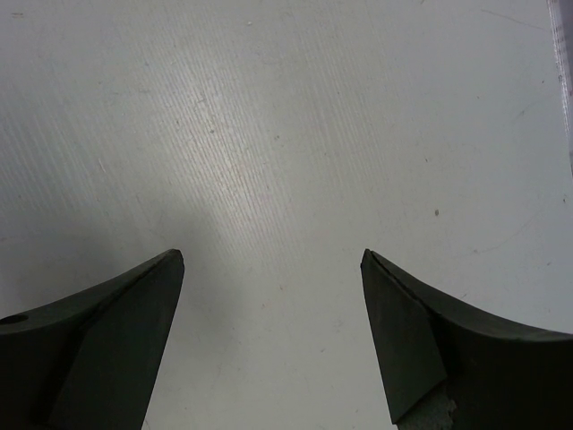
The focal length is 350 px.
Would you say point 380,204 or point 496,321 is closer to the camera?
point 496,321

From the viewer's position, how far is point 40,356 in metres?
0.06

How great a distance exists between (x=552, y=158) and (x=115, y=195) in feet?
1.57

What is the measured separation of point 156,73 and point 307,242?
179mm

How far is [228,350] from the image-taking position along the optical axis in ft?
0.97

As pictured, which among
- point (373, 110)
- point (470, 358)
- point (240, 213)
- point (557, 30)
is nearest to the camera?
point (470, 358)

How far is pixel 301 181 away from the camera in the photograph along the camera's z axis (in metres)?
0.30

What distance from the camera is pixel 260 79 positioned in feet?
0.92

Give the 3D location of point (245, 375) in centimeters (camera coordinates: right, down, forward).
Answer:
(-3.6, 13.5, 30.3)

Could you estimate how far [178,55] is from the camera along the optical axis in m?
0.26

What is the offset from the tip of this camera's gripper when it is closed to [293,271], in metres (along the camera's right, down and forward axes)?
(0.012, 0.029, 0.160)

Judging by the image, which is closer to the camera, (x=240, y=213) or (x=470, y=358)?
(x=470, y=358)

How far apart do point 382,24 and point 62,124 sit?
27.6 cm

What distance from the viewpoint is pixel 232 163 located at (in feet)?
0.92

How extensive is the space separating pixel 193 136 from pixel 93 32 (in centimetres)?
9.4

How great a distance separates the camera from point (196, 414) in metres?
0.29

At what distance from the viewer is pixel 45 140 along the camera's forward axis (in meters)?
0.23

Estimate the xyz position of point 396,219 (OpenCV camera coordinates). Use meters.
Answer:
(0.107, -0.001, 0.343)

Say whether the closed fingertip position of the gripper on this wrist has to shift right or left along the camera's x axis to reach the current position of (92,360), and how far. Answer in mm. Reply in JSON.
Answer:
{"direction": "left", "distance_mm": 39}

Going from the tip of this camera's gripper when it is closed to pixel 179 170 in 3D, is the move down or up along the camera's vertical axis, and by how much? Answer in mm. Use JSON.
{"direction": "up", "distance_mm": 54}

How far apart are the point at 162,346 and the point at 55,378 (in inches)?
2.29

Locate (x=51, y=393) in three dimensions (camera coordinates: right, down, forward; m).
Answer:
(-0.046, 0.034, 0.068)

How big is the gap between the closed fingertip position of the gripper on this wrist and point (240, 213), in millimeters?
143

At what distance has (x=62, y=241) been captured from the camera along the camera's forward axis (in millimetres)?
243

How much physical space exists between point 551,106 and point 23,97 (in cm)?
51.8

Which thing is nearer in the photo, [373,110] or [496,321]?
[496,321]

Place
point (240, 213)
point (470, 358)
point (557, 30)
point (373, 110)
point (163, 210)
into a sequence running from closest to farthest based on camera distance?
1. point (470, 358)
2. point (163, 210)
3. point (240, 213)
4. point (373, 110)
5. point (557, 30)
